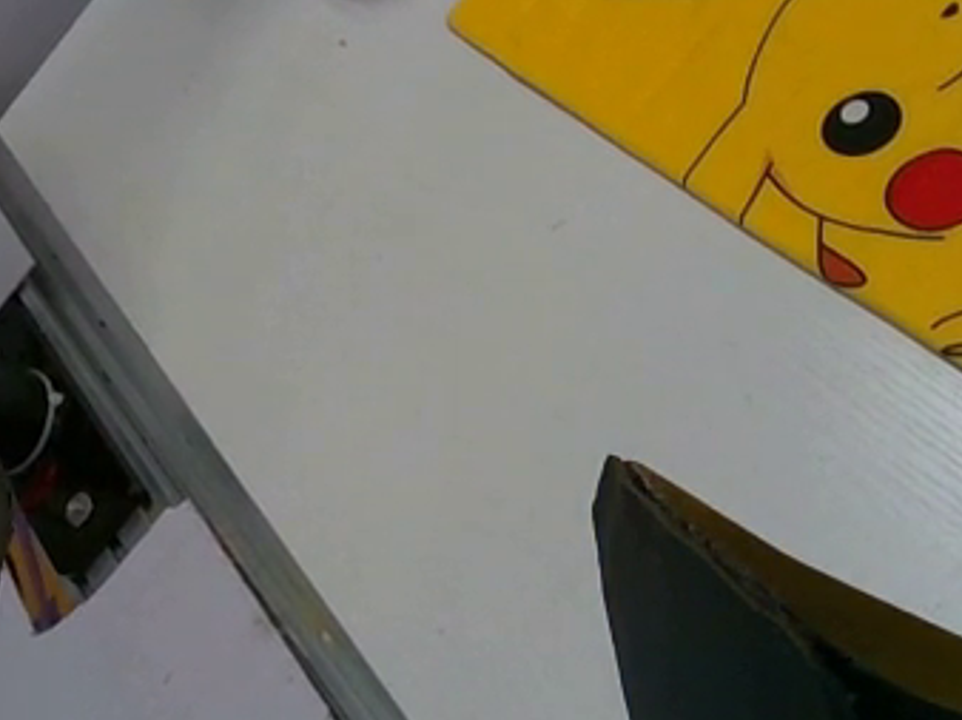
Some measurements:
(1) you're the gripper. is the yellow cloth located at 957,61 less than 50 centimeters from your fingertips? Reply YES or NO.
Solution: YES
